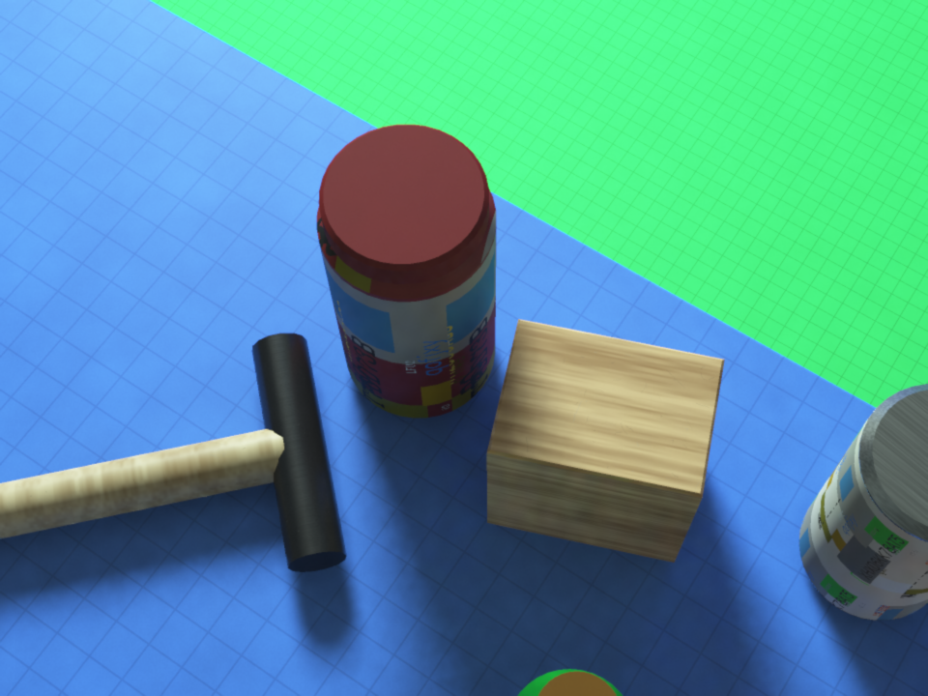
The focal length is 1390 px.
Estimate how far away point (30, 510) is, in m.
0.627
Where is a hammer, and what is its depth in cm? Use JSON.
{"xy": [213, 469], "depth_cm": 63.3}
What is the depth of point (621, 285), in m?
0.696
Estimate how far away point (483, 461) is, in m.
0.658
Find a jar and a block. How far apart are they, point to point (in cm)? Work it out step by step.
Jar: pixel (411, 267), depth ≈ 53.2 cm
Block: pixel (601, 440), depth ≈ 56.0 cm
Offset in the image plane ≈ 10.2 cm
Depth offset = 56.0 - 53.2 = 2.8 cm
Distance = sqrt(offset in the image plane^2 + depth offset^2) = sqrt(10.2^2 + 2.8^2) = 10.6 cm
